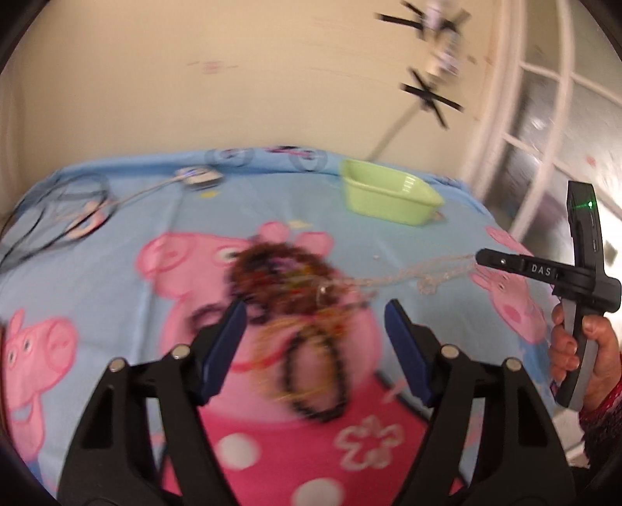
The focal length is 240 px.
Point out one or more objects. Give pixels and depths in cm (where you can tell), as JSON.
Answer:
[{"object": "clear bead chain", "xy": [420, 274]}, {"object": "pale green tray", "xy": [384, 194], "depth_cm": 33.7}, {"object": "blue cartoon-pig sheet", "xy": [271, 202], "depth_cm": 35.1}]

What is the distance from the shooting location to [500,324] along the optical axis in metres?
0.218

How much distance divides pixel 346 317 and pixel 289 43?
1.574 feet

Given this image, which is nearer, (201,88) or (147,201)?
(147,201)

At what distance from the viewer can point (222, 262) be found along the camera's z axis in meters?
0.232

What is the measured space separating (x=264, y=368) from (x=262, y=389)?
16mm

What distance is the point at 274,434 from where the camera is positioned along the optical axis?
11.4 cm

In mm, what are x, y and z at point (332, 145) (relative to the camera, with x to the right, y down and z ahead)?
(41, -228, 502)

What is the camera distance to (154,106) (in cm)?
32.3

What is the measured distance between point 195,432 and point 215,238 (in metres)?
0.241

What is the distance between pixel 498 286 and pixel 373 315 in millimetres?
234

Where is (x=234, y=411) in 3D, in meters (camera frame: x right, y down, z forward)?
(-0.051, 0.105, 0.121)

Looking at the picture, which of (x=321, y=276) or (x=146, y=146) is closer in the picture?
(x=321, y=276)

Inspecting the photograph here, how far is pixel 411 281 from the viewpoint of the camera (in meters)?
0.257

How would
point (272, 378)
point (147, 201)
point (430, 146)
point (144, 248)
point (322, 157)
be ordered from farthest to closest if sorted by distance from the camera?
point (430, 146)
point (322, 157)
point (147, 201)
point (144, 248)
point (272, 378)

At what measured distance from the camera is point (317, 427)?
123mm

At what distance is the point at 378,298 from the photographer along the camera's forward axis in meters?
0.229

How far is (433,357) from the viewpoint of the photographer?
6.8 centimetres
